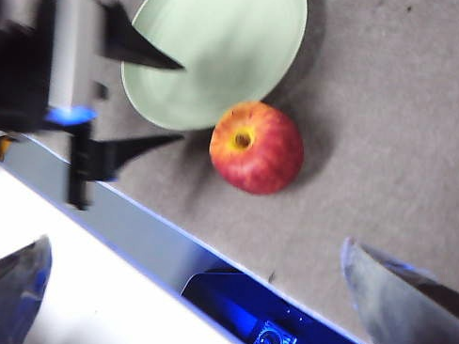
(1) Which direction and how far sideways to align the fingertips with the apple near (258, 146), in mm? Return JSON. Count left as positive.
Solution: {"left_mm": -43}
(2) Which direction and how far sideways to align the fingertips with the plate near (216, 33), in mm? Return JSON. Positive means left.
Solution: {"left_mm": -18}
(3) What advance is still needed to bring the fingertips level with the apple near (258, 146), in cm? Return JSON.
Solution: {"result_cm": 17.9}
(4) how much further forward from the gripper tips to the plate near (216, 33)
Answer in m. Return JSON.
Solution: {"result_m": 0.347}
